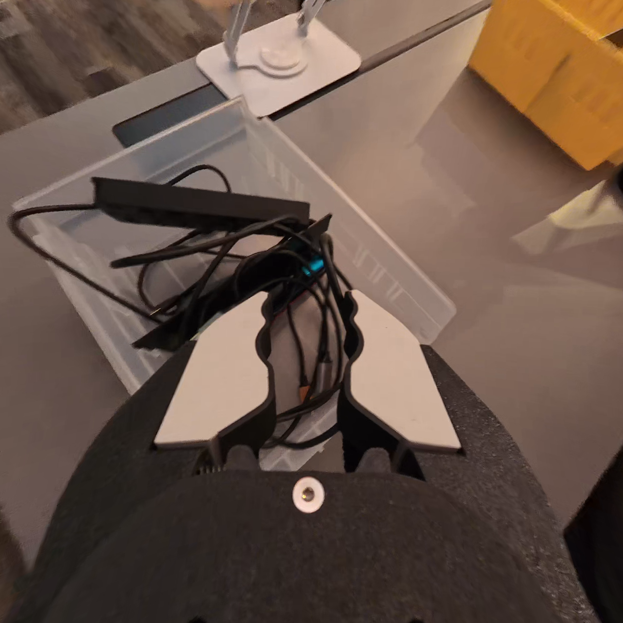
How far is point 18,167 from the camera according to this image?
0.330m

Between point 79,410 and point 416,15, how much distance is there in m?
0.789

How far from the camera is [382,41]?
0.449 metres

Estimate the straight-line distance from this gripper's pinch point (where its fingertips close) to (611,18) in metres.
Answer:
0.706

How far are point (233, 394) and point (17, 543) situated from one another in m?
0.318

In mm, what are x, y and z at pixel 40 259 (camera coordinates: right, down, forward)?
(-305, -59, 294)

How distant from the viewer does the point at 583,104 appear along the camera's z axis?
0.352 meters

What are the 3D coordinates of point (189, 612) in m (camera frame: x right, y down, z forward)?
(-0.017, 0.042, 0.037)

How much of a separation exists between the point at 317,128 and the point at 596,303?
43.4 cm

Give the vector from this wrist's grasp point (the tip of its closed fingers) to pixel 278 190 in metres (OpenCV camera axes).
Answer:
(-0.036, -0.128, 0.151)

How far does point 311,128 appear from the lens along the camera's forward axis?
1.251ft

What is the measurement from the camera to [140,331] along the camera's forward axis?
0.731ft

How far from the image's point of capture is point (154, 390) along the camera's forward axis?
7.4cm

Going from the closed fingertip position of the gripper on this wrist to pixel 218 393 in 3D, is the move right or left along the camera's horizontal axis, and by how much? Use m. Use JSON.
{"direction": "left", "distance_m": 0.025}

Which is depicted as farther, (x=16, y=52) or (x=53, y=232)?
(x=16, y=52)

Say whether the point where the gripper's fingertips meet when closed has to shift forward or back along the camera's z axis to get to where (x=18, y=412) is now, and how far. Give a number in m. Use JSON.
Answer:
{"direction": "forward", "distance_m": 0.103}

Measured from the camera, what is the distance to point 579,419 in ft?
0.922

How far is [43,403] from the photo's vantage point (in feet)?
0.822

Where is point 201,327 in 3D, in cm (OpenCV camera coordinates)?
(-8.7, 1.3, 20.5)

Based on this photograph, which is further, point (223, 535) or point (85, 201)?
point (85, 201)

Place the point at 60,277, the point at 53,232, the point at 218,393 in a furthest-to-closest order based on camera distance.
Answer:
1. the point at 53,232
2. the point at 60,277
3. the point at 218,393

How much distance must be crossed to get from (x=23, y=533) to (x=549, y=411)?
1.669ft

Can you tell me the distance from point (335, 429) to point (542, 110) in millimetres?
544

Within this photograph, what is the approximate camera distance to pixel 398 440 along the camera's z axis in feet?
0.206

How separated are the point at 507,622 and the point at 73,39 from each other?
247.3 centimetres

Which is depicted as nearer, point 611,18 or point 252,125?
point 252,125

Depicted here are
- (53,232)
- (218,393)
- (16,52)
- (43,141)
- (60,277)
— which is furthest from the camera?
(16,52)
